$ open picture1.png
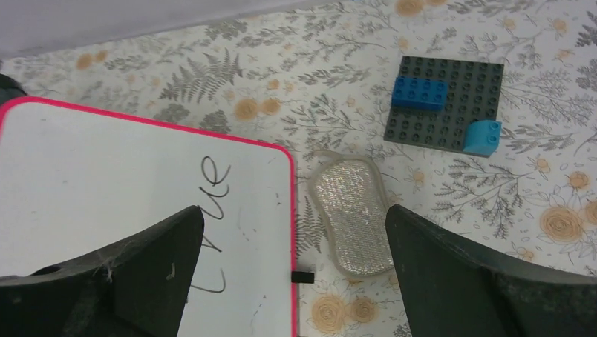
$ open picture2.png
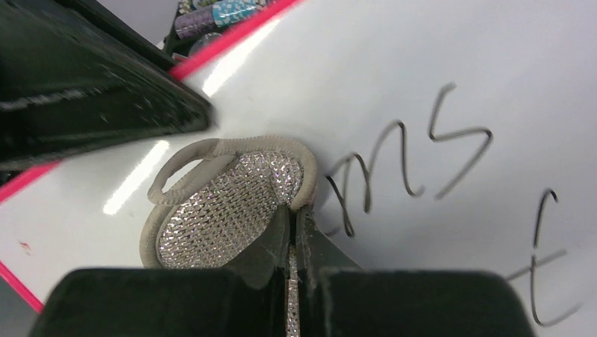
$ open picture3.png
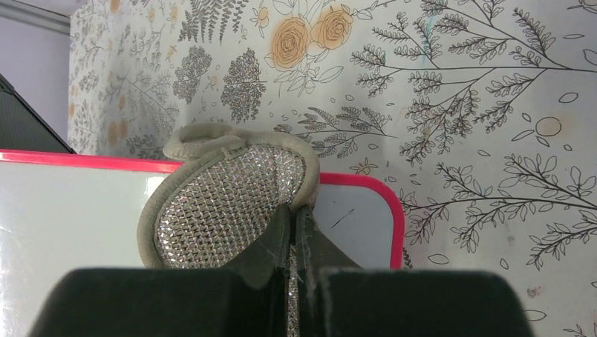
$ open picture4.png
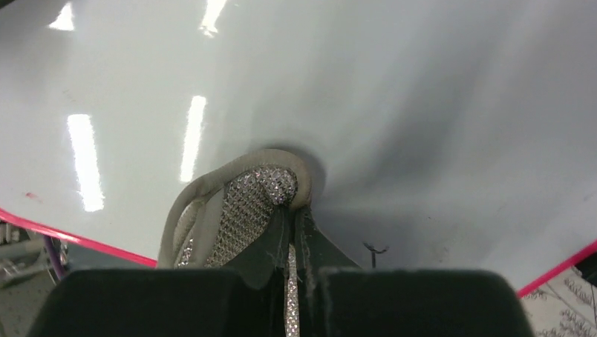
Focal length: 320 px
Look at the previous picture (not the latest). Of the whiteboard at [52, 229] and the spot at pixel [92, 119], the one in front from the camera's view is the whiteboard at [52, 229].
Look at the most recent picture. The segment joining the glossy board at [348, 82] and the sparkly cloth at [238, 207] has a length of 7.1 centimeters.
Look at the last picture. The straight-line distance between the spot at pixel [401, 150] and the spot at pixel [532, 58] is 5.5 centimeters.
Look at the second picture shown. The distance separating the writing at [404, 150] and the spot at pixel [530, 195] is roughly 7.7 centimeters.
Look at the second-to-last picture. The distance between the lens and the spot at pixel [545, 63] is 14.4 centimeters.
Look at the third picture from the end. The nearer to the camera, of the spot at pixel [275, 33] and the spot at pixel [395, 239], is the spot at pixel [275, 33].
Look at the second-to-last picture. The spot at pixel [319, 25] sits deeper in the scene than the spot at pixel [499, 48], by 7.2 centimeters.
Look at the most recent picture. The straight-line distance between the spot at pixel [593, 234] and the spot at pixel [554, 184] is 4.7 centimeters.
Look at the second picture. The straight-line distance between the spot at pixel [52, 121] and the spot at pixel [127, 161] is 3.5 centimeters.
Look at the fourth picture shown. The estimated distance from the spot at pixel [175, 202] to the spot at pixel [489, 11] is 14.3 centimeters.
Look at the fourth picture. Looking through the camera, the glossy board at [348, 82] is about 12.6 centimeters away.
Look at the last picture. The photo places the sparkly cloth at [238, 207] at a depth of 14.3 centimeters.
